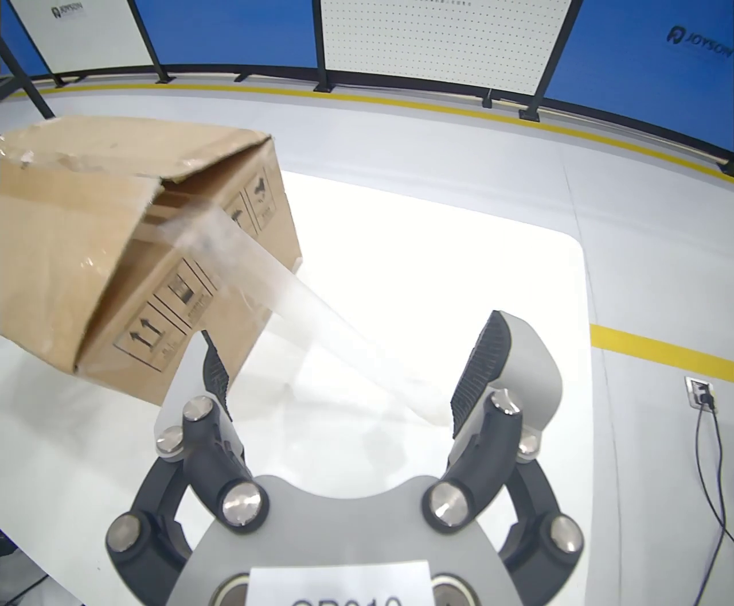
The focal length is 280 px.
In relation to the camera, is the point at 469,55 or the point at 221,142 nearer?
the point at 221,142

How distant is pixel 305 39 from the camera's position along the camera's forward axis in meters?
1.893

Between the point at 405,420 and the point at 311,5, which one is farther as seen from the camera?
the point at 311,5

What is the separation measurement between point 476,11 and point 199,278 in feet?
7.458

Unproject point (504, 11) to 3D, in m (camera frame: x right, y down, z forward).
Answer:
(0.862, -1.685, 1.429)

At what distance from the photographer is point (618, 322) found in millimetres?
1030

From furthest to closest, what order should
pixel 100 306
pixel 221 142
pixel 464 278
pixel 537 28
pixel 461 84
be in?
pixel 461 84, pixel 537 28, pixel 464 278, pixel 221 142, pixel 100 306

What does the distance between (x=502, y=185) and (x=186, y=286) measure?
165.8 cm

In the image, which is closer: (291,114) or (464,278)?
(464,278)

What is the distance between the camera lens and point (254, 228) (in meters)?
0.267

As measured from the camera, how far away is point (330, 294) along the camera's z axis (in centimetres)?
36.1

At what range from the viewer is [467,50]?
65.38 inches

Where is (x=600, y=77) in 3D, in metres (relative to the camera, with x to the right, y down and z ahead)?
(1.492, -1.375, 1.498)

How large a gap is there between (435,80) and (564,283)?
2.183m

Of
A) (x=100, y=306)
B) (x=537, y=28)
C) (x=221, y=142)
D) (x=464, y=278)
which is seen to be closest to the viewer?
(x=100, y=306)

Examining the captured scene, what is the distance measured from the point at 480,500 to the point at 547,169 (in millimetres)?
1972

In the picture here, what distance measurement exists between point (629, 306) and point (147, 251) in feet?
5.042

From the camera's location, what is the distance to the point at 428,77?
1878mm

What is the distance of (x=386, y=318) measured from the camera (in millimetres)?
341

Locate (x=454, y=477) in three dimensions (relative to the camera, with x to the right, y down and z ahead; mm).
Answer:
(23, 41, 64)

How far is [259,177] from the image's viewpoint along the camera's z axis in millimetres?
251

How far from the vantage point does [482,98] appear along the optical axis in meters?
1.885

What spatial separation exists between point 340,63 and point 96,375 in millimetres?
2574
